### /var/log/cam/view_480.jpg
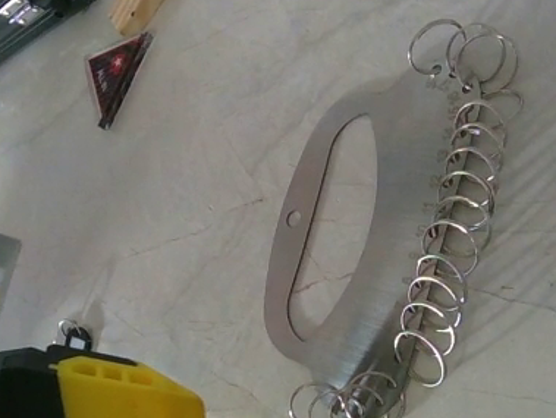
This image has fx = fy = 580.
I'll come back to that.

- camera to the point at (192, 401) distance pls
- Approximately 23.5 cm.
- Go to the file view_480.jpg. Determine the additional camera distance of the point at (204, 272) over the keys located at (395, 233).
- Approximately 6.1 cm.
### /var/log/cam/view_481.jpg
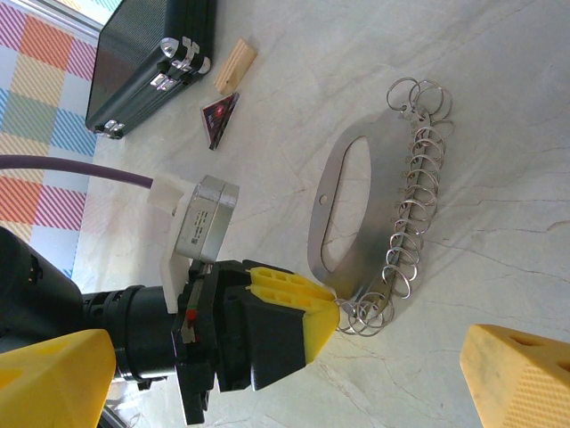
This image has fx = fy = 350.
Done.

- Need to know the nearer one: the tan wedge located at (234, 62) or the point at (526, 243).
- The point at (526, 243).
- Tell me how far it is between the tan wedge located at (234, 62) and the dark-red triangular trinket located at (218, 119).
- Approximately 6.4 cm.
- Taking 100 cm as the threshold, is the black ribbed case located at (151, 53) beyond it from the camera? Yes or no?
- No.
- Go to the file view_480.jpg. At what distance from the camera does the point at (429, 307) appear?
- Approximately 22.0 cm.
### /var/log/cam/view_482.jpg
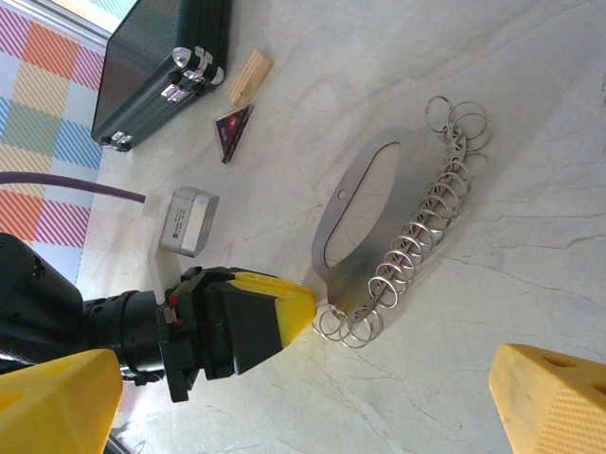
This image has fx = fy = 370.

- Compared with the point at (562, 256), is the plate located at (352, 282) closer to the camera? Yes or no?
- No.
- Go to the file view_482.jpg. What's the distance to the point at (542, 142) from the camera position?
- Approximately 19.9 cm.
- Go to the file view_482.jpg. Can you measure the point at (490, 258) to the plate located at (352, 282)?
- Approximately 9.4 cm.
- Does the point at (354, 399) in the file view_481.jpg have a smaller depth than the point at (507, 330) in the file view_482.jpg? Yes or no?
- No.
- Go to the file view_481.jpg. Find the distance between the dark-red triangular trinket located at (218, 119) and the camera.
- Approximately 40.1 cm.
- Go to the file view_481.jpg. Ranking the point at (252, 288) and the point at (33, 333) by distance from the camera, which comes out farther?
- The point at (252, 288).
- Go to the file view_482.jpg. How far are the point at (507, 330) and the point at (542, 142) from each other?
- Approximately 10.3 cm.
